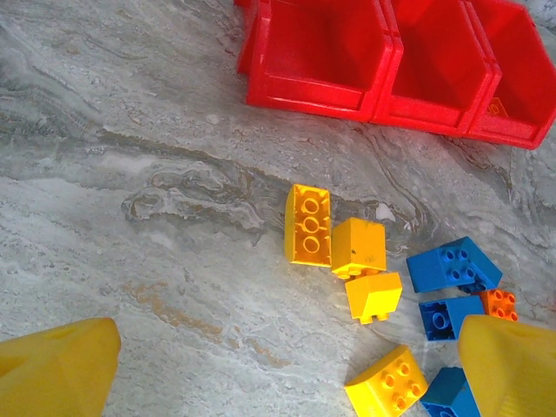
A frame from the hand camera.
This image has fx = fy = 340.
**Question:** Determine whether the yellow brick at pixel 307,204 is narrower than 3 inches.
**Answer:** yes

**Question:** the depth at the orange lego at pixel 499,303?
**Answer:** 12.1 inches

